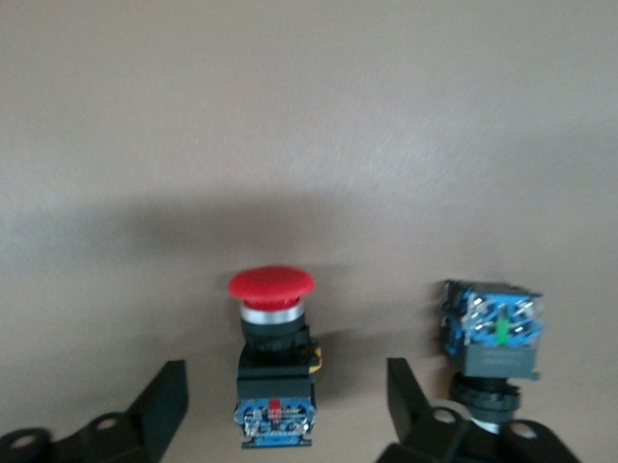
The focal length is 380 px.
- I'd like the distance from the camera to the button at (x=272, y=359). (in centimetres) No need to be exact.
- 16 cm from the camera.
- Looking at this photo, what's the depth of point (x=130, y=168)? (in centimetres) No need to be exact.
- The camera is 18 cm from point (x=130, y=168).
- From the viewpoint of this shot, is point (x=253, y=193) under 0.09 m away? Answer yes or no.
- no
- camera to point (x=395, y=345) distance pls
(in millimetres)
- I'd say 191 mm.
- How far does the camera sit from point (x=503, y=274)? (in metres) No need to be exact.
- That's 0.19 m.
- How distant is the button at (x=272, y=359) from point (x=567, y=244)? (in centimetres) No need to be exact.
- It's about 16 cm.
